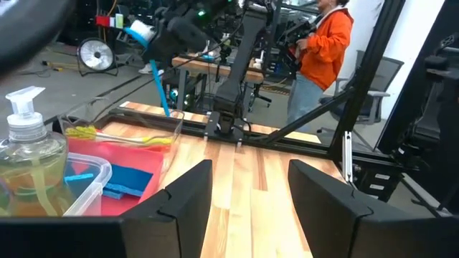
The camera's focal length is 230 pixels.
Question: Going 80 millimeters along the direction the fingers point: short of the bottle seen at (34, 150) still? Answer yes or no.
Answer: yes

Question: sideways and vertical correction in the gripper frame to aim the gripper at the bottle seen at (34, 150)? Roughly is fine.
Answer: left by 21 centimeters, down by 4 centimeters

